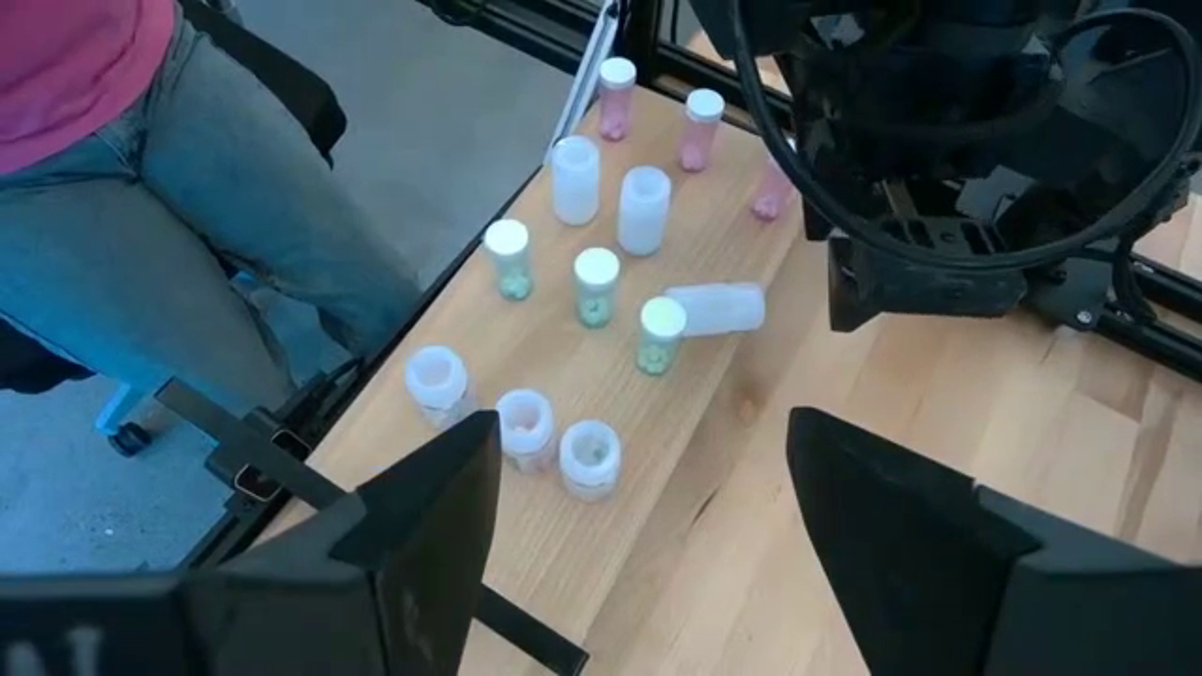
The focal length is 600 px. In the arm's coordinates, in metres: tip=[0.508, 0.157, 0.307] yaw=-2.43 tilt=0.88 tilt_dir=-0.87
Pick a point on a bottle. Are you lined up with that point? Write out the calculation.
Bottle: pixel (598, 265)
Spot straight below the gripper: (617, 612)
Error right in the picture ≈ -0.016 m
Error up in the picture ≈ 0.184 m
Picture right, in the arm's axes = (cos(yaw), sin(yaw)) = (cos(-2.43), sin(-2.43)) = (-0.757, -0.653)
Picture up, in the arm's axes = (-sin(yaw), cos(yaw)) = (0.653, -0.757)
Move = error right × picture right + error up × picture up = -0.016 × (-0.757, -0.653) + 0.184 × (0.653, -0.757) = (0.132, -0.129) m
Goal = tip + move = (0.508, 0.157) + (0.132, -0.129) = (0.640, 0.028) m
Distance to move = √(0.132² + (-0.129)²) = 0.185 m
Lined up (within 0.02 m)? 0.185 ≥ 0.02, so no
